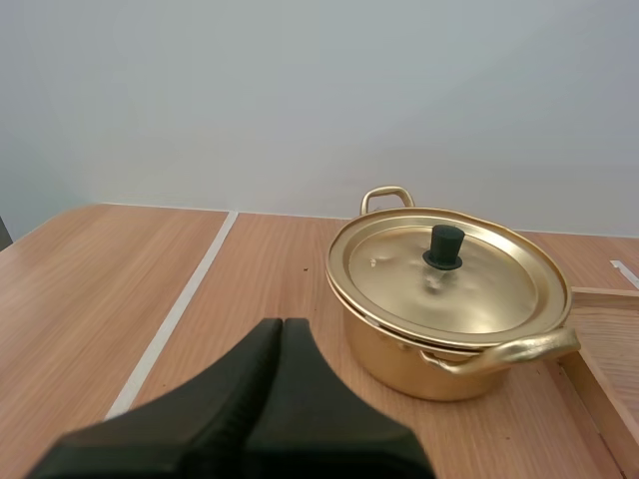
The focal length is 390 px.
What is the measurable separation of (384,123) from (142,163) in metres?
0.297

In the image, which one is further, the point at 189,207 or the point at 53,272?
the point at 189,207

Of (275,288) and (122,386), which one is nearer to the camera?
(122,386)

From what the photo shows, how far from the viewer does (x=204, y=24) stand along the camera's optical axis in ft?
1.282

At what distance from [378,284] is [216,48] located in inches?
12.11

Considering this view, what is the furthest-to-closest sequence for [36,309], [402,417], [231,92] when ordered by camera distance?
[231,92] → [36,309] → [402,417]

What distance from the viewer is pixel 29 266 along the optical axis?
1.251 ft

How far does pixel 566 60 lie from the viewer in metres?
0.384

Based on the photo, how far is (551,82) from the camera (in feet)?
1.298

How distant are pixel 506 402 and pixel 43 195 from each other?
0.581 m

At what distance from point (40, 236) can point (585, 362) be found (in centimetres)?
53.7

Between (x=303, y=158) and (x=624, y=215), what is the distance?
393 mm

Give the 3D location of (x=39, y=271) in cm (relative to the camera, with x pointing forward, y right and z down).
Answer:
(37.5, -28.0, 3.3)

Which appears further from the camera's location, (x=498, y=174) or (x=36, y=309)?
(x=498, y=174)

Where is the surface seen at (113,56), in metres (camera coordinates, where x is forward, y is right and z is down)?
(0.413, -0.229, -0.196)

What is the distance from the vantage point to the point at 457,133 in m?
0.430

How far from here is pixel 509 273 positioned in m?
0.278

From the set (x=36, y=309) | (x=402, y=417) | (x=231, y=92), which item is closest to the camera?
(x=402, y=417)

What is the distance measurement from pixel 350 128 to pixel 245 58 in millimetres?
134

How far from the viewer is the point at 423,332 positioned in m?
0.219

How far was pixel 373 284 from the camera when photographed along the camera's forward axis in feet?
0.864

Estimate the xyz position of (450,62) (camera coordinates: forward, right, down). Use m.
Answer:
(0.394, 0.127, -0.180)

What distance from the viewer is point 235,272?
1.269ft
